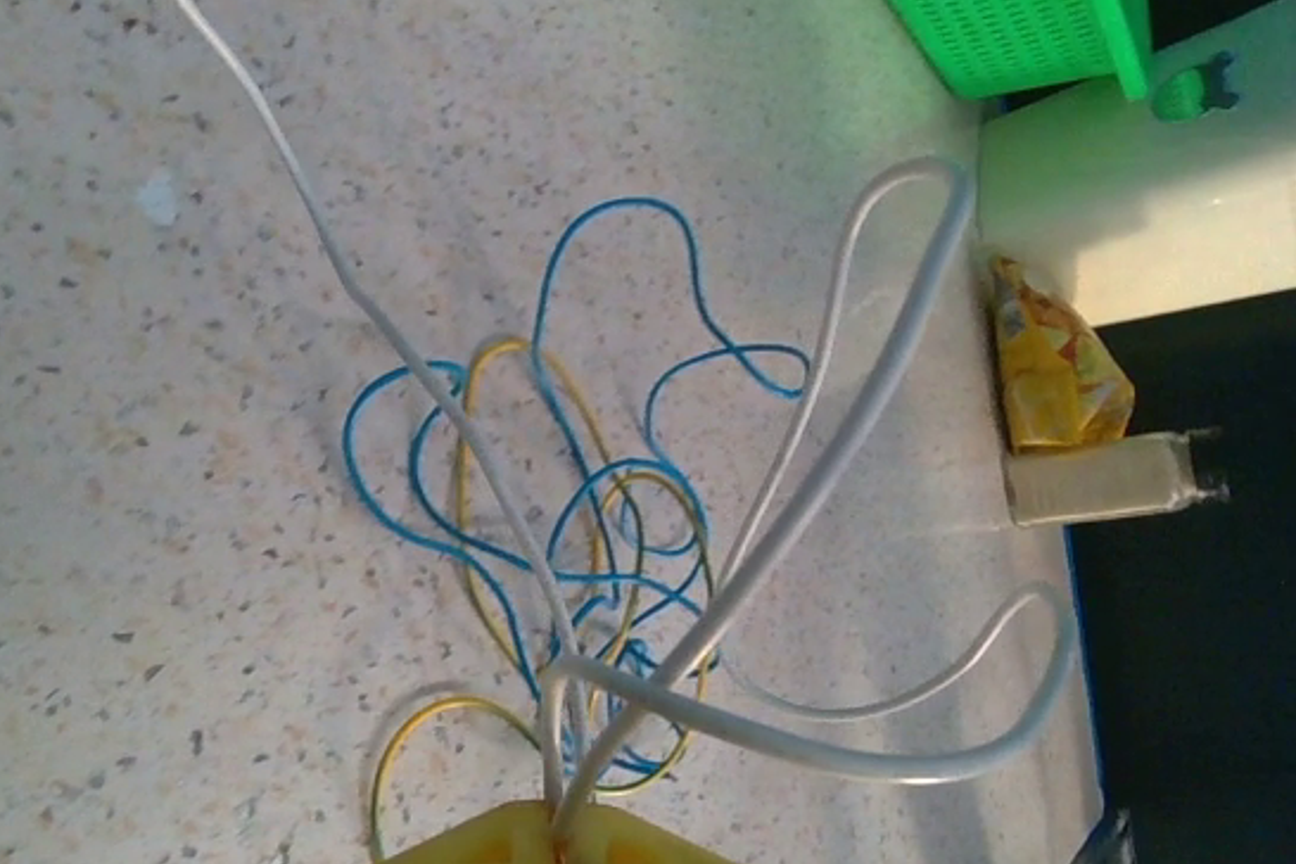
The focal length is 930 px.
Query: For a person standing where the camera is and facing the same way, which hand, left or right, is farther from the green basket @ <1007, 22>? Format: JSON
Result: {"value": "left"}
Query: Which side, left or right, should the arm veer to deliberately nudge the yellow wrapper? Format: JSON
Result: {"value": "right"}
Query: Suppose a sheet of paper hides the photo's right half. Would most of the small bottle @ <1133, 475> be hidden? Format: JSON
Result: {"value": "yes"}
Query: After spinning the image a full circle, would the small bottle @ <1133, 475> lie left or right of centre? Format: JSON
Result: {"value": "right"}
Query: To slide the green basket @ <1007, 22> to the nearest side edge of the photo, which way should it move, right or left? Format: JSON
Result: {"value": "right"}
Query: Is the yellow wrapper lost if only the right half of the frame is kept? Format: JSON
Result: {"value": "no"}
